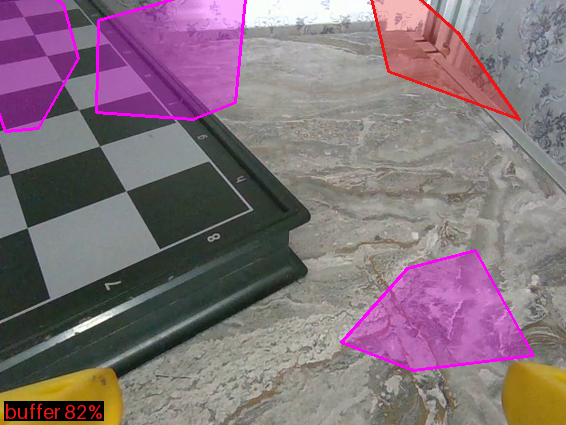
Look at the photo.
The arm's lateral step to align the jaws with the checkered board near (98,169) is 9.7 centimetres left.
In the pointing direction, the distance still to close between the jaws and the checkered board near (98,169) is 10.6 centimetres.
